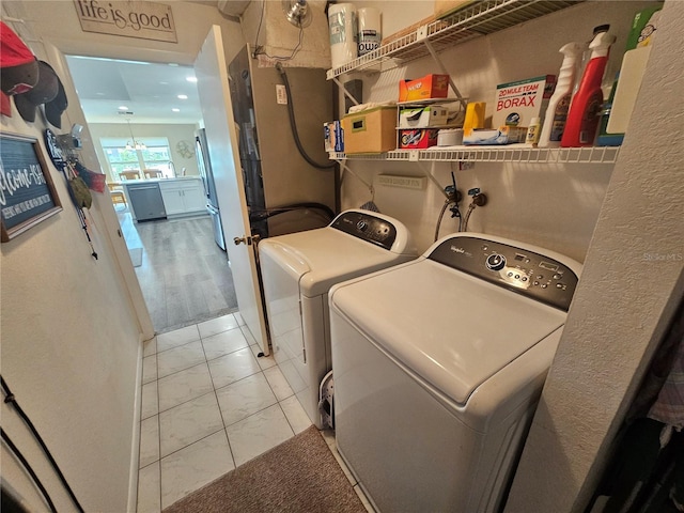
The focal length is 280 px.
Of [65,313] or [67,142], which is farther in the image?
[67,142]

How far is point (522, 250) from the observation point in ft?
3.41

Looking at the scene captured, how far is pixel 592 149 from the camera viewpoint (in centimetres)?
68

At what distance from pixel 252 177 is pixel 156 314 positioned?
1802 mm

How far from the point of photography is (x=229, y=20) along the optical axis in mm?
2059

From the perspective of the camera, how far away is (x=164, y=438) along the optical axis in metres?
1.57

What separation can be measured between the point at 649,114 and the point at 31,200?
1.60 metres

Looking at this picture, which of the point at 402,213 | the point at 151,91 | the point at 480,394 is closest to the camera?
the point at 480,394

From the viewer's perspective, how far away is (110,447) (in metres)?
1.16

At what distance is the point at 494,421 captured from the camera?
60 centimetres

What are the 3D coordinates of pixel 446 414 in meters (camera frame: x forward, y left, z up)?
(0.65, -0.24, -0.36)

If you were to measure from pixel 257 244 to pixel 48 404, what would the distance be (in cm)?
113

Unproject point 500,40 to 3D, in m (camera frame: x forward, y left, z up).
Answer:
(1.07, -0.60, 0.82)

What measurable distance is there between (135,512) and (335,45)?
7.93 feet

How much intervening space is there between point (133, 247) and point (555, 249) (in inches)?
215

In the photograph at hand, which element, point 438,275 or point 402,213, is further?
point 402,213

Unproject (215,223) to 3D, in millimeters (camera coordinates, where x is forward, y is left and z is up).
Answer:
(4441, 1990, 512)

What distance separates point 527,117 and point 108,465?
1967 millimetres

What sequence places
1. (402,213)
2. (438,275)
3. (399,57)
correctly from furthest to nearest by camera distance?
1. (402,213)
2. (399,57)
3. (438,275)

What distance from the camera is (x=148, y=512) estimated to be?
125 cm

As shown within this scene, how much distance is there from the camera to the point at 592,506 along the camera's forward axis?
29.0 inches

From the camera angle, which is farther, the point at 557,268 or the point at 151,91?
the point at 151,91

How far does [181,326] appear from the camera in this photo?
2.55 meters
